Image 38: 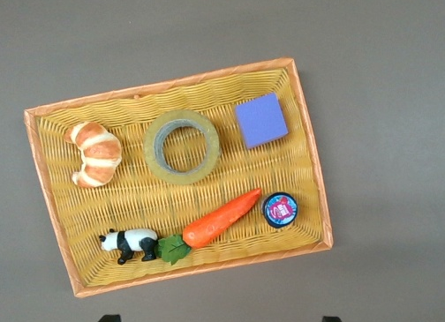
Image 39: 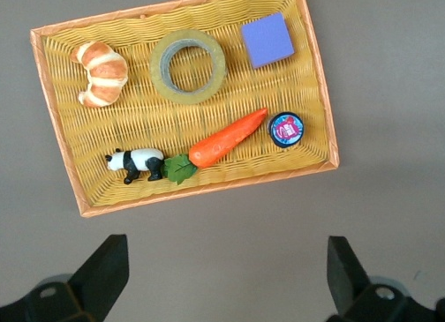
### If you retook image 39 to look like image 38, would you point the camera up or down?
up

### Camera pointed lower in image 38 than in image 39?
no

